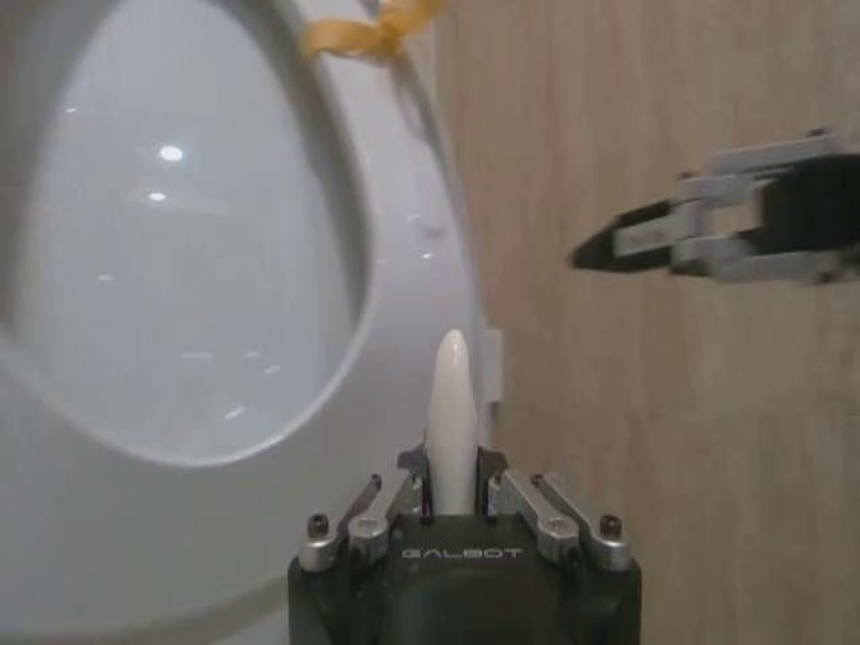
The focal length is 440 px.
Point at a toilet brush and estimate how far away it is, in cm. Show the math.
Position in the image: (450, 417)
Endpoints: (427, 422), (477, 422)
Size in the image = 477 - 427 = 50 px
True size ≈ 2.1 cm
Distance from the camera = focal length * true size / size in the image = 440 * 2.1 / 50 = 18.5 cm
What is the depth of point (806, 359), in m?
0.40
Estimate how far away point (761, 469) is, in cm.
42.5
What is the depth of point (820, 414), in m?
0.39
